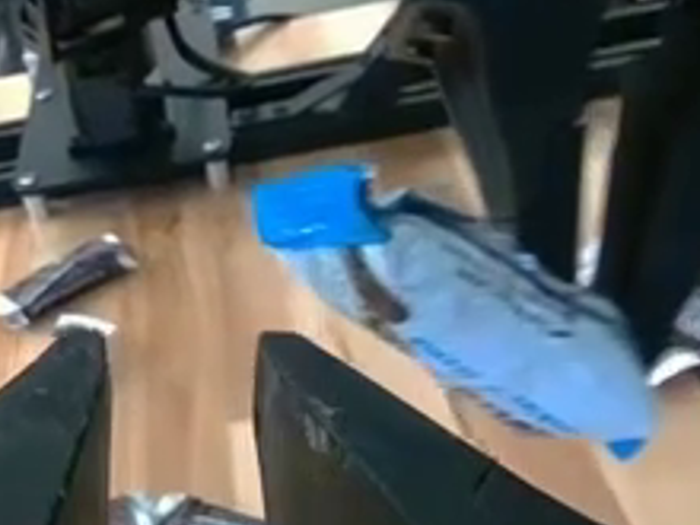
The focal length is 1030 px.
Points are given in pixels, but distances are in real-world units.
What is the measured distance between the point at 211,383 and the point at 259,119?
0.196m

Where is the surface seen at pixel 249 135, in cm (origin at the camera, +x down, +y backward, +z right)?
(-7.3, -59.6, -5.8)

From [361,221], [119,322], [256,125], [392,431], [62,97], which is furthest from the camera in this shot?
[62,97]

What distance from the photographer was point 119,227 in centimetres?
56.6

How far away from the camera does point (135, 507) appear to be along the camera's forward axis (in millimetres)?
388

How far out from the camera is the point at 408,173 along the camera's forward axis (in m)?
0.575

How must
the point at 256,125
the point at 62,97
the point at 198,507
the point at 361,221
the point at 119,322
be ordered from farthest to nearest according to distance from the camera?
1. the point at 62,97
2. the point at 256,125
3. the point at 119,322
4. the point at 198,507
5. the point at 361,221

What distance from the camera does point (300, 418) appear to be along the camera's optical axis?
8.7cm

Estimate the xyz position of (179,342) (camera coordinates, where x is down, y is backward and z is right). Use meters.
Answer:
(0.038, -0.483, -0.080)

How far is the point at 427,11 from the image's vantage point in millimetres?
180

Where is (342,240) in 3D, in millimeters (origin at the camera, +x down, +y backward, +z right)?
(-3, -157, -2)

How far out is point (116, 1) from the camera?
0.527 meters

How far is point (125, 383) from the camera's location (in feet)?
1.511

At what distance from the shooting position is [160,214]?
0.570 m

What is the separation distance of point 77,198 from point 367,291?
0.463 m

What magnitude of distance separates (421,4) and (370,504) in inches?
4.74

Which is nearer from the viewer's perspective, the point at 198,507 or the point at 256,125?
the point at 198,507

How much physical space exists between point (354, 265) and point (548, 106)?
4.8 cm

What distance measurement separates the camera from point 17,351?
48.6cm

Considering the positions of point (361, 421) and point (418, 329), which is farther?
point (418, 329)

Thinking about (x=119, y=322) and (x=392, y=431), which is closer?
(x=392, y=431)

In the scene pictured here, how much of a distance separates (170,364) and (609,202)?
29.8 centimetres

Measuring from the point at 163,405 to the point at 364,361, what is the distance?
3.48 inches
